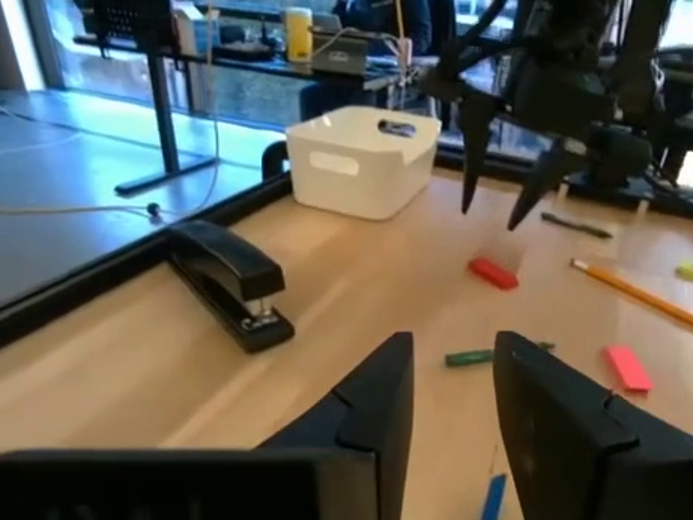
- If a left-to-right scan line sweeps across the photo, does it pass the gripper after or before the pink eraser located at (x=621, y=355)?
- before
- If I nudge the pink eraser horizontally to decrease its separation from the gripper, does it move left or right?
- left
